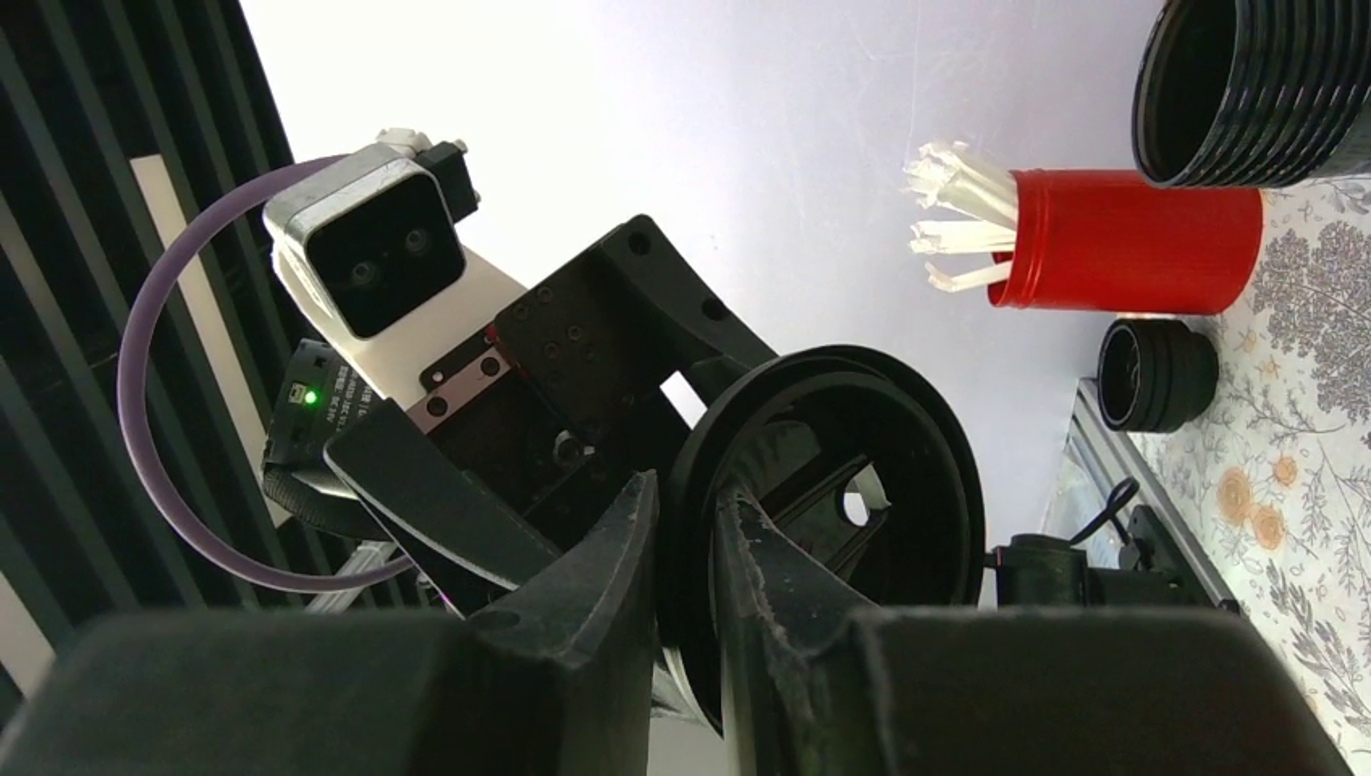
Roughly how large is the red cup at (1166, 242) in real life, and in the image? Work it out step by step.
Real size ≈ 15.5 cm
Edge pixels: (1018, 236), (1258, 246)
Size in pixels = √((1258 - 1018)² + (246 - 236)²) = 240 px
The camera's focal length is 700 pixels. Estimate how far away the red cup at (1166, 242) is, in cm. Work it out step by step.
Distance from the camera = focal length × real size / size in pixels = 700 × 15.5 / 240 = 45.2 cm
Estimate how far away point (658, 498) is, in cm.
13.7
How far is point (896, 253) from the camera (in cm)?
73.6
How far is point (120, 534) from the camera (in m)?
2.332
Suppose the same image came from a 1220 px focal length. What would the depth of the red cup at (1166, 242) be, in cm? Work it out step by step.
Distance from the camera = focal length × real size / size in pixels = 1220 × 15.5 / 240 = 78.8 cm
